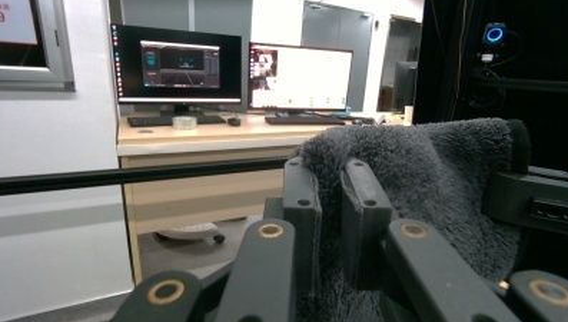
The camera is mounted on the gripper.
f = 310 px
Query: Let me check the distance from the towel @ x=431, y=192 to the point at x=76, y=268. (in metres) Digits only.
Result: 1.43
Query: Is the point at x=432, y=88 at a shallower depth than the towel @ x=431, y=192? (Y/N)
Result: N
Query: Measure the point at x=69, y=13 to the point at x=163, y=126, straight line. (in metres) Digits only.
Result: 0.52
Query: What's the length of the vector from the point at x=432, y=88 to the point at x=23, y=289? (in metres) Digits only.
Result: 1.84
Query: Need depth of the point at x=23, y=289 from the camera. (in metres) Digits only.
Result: 1.15
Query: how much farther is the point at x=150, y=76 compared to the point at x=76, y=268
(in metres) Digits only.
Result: 0.31
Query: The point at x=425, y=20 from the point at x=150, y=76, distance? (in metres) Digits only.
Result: 1.27
